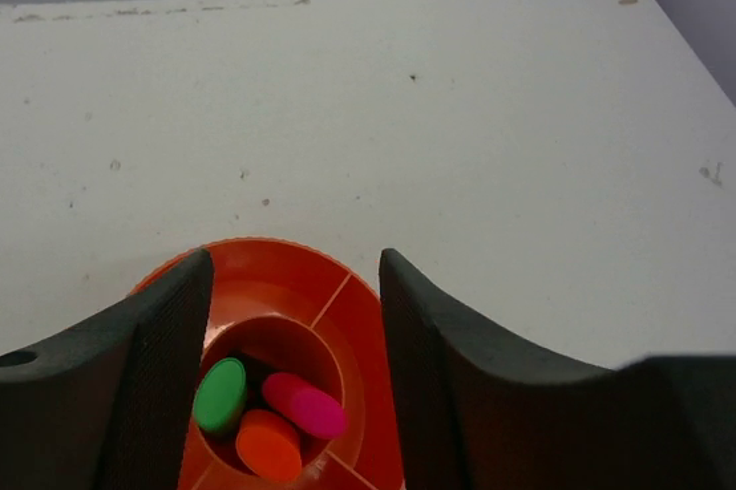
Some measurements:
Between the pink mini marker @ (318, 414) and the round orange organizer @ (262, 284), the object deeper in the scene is the round orange organizer.
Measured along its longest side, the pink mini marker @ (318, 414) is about 4 cm.
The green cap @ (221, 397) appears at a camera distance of 19 cm.
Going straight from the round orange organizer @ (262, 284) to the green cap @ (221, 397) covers 9 cm.
